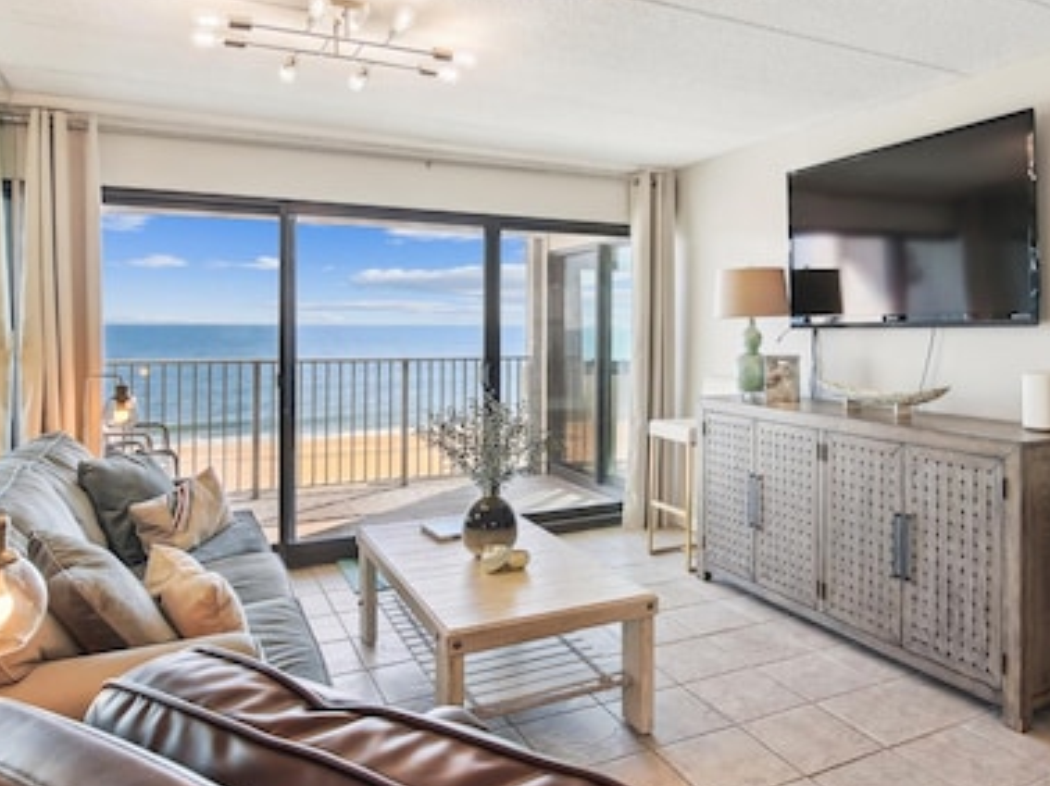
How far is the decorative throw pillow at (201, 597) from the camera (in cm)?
187.5
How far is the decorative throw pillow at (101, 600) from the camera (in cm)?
165.5
